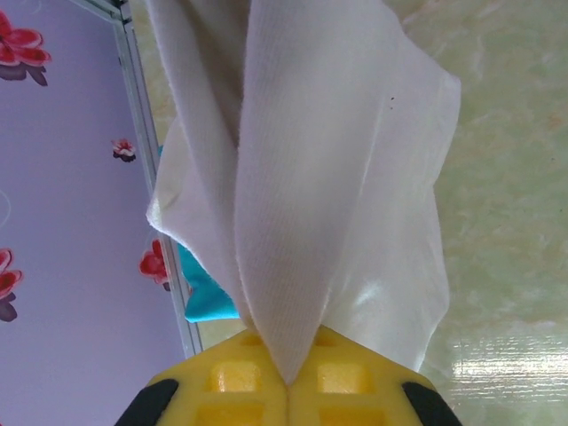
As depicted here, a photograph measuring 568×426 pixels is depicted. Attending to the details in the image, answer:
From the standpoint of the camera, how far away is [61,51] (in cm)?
45.2

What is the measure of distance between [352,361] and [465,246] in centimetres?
32.2

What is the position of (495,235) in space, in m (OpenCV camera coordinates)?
(0.206, 0.022, 0.336)

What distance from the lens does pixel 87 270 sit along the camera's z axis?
42.0cm

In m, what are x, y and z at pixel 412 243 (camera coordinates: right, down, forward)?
(0.079, 0.019, 0.216)

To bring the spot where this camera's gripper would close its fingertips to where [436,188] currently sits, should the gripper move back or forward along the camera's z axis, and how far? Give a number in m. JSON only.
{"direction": "forward", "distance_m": 0.258}

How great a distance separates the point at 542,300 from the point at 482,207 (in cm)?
10.2

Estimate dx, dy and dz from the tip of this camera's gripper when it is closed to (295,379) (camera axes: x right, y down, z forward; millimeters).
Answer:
(1, 1, -31)

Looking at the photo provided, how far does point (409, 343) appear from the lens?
0.21m

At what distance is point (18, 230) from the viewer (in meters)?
0.36

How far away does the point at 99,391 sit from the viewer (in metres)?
0.40

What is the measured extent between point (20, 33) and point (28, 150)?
0.14 m

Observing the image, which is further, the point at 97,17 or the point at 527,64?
the point at 97,17

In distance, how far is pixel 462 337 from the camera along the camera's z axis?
0.35 meters

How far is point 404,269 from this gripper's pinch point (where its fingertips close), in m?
0.14

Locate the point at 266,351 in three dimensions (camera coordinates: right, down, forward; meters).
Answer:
(-0.004, 0.030, 0.075)

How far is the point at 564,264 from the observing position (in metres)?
0.32

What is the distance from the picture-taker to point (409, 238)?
215mm

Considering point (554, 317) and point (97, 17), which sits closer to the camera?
point (554, 317)

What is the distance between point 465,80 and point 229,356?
363 mm

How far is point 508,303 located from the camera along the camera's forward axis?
335 millimetres

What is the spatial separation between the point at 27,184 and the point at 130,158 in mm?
163

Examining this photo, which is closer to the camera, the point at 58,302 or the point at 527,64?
the point at 527,64

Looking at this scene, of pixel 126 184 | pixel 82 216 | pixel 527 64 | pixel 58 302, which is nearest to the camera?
pixel 527 64

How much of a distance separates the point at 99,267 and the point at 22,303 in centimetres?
9.7

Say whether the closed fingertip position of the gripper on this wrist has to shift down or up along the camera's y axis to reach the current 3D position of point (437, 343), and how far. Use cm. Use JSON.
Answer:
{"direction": "down", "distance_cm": 10.6}

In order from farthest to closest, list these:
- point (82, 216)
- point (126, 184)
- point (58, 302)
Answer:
point (126, 184) → point (82, 216) → point (58, 302)
